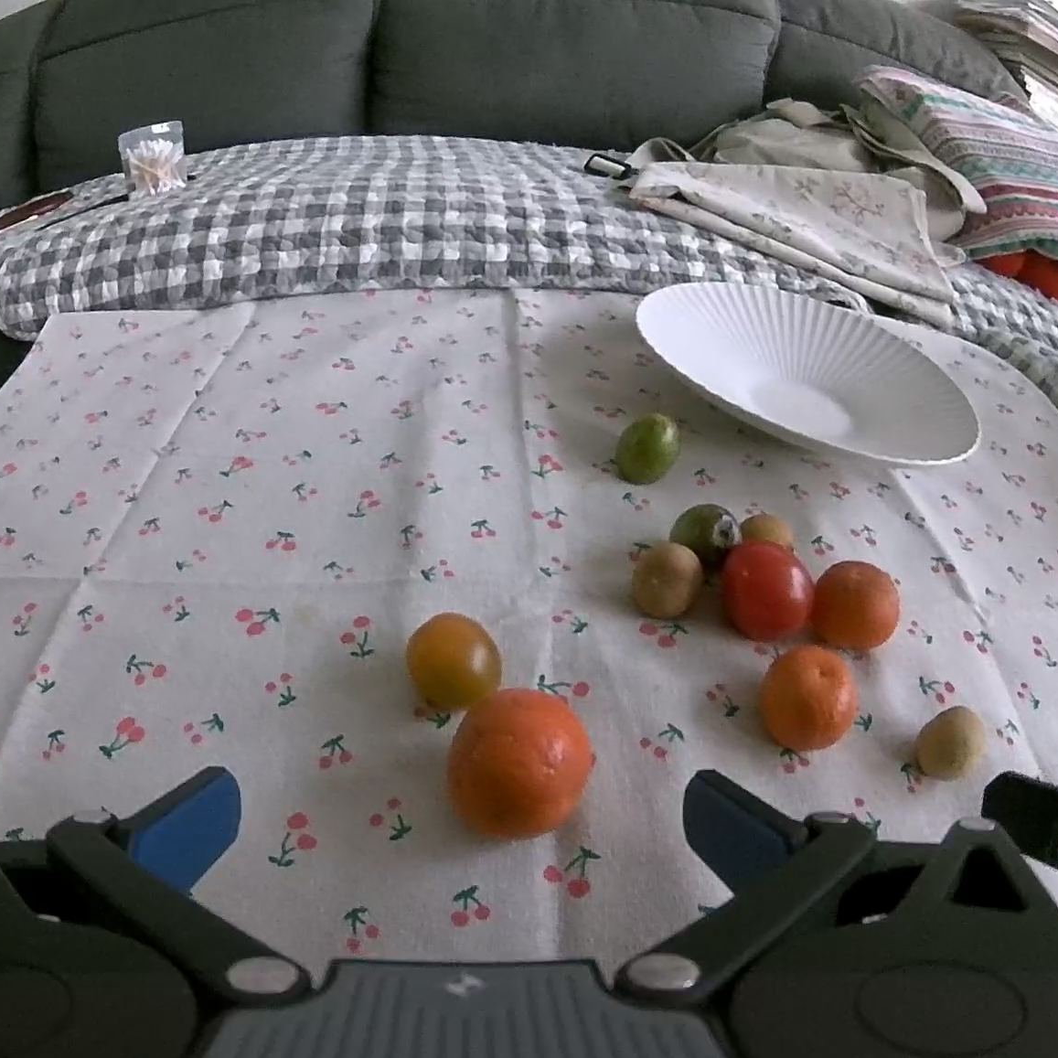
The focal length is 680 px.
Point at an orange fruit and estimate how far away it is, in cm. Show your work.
Location: (518, 761)
Opposite edges: (494, 835), (542, 692)
Apparent size = √((542 − 494)² + (835 − 692)²) = 151 px
Actual size ≈ 4.1 cm
Distance = focal length × actual size ÷ apparent size = 680 × 4.1 ÷ 151 = 18.5 cm
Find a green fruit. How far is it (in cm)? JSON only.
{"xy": [646, 452], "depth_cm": 29.9}
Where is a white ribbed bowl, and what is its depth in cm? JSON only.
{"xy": [814, 373], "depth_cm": 38.3}
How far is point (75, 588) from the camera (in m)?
0.266
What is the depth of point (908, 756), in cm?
20.5
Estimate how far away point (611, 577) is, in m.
0.269
